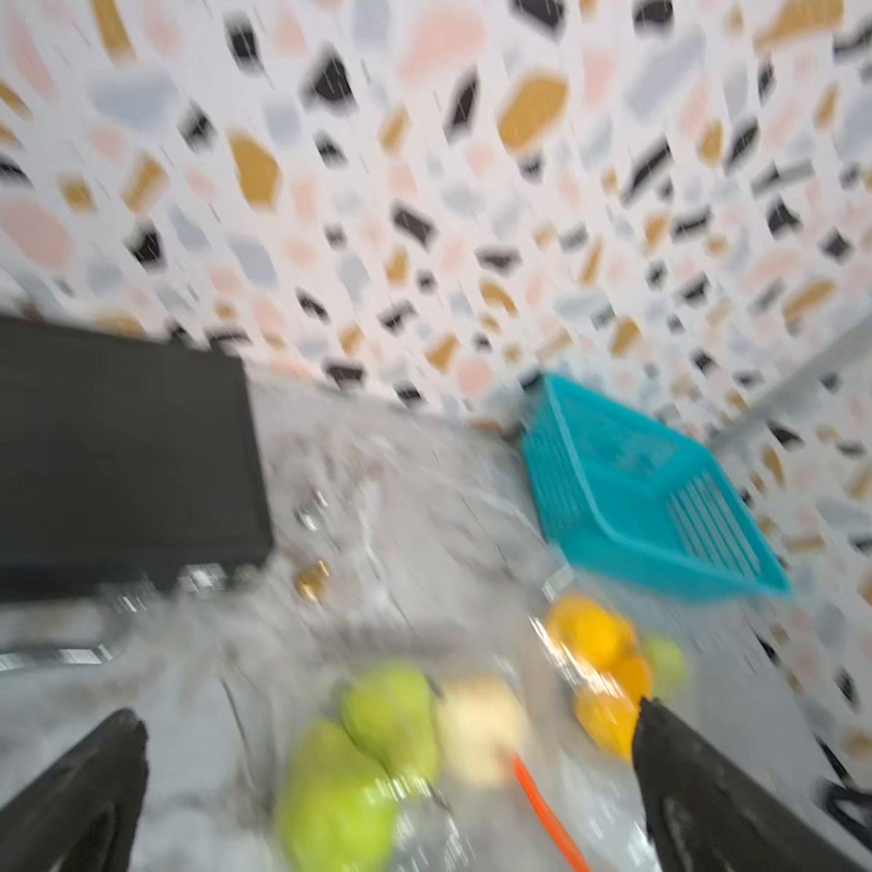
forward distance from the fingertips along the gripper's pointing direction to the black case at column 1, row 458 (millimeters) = 207
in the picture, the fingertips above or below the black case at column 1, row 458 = below
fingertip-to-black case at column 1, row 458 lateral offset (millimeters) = left by 239
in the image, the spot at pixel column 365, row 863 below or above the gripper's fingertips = below
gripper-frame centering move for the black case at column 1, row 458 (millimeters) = left by 239 and down by 52
